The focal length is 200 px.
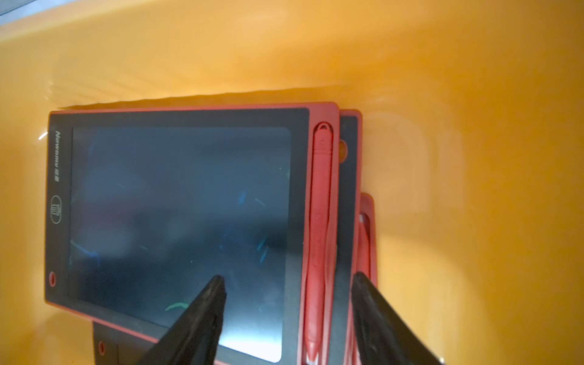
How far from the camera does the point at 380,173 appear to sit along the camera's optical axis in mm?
110

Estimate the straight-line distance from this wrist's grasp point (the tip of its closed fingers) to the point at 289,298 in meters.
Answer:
0.014

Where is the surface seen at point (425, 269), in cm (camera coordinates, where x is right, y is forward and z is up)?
(7.4, 10.7, -4.6)

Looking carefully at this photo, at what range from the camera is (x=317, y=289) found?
0.100 m

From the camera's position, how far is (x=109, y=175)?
0.139 meters

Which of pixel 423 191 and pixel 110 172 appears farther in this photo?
pixel 110 172

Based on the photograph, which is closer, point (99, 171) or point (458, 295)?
point (458, 295)

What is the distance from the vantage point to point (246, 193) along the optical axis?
0.368 ft

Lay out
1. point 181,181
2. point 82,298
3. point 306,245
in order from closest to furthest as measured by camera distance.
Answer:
point 306,245 → point 181,181 → point 82,298

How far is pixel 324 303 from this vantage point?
0.100 m

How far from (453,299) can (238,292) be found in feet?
0.371

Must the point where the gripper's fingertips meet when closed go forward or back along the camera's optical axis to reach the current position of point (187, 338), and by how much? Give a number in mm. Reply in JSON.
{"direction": "back", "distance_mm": 34}

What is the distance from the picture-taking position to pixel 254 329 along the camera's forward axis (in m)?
0.112

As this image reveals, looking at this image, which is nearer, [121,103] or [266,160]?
[266,160]

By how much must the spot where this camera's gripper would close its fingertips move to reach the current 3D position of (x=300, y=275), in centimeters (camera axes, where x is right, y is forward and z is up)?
(0.7, 0.9, 0.3)

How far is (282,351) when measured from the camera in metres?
0.107

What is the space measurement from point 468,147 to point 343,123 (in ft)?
0.207

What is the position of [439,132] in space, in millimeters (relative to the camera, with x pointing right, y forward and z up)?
(78, 103, 20)

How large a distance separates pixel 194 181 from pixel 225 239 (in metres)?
0.037

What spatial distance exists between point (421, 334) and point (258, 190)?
113mm

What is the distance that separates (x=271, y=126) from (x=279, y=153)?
0.014 m

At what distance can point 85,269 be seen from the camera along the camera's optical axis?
0.146 meters

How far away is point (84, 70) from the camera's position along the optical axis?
0.149 meters

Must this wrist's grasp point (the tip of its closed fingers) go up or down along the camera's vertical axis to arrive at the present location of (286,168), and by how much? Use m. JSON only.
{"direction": "up", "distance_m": 0.054}

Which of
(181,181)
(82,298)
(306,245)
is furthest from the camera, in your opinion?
(82,298)

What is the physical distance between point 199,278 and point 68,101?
169mm

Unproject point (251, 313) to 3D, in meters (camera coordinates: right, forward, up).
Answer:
(-0.019, 0.112, -0.071)
